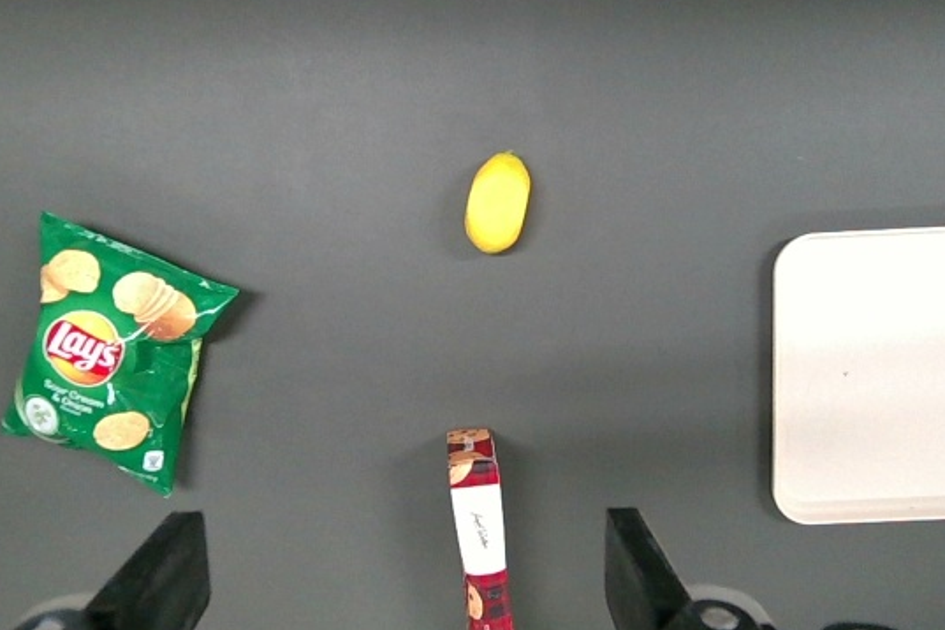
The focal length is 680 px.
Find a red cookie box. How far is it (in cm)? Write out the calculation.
Pixel: (479, 565)
Endpoints: (463, 570), (507, 565)
Size in the image = √((507 - 463)² + (570 - 565)²) = 44 px
Actual size ≈ 3.4 cm
Depth = focal length × actual size / size in the image = 680 × 3.4 / 44 = 52.5 cm
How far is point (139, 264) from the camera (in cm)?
53.5
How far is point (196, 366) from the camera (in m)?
0.587
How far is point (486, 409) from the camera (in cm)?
59.6
